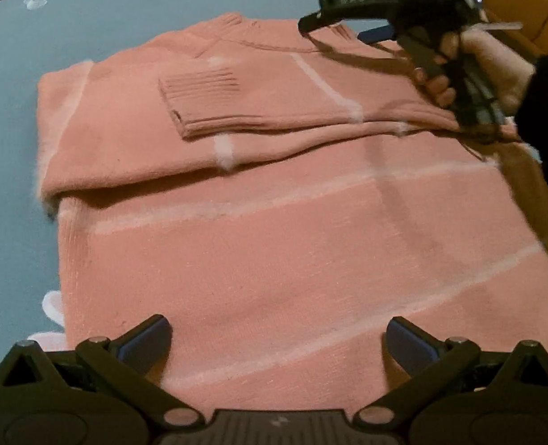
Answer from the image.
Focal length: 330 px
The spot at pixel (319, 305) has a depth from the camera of 16.3 centimetres.
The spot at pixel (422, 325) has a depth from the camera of 16.6 centimetres.
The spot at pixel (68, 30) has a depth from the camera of 30.2 centimetres.
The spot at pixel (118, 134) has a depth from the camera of 19.4 centimetres.
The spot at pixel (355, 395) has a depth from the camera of 13.9 centimetres.
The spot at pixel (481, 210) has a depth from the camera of 22.9 centimetres.
